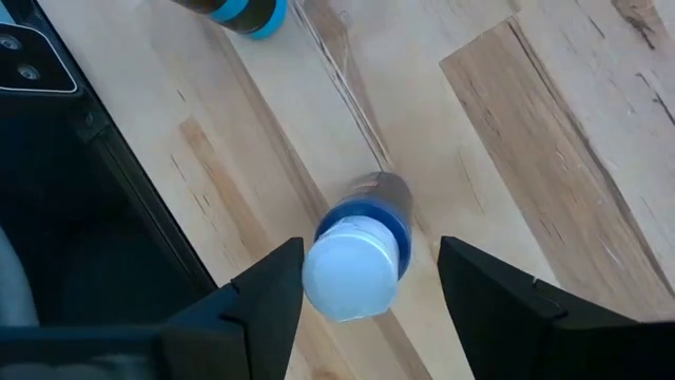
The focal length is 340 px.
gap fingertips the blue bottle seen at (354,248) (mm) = 18
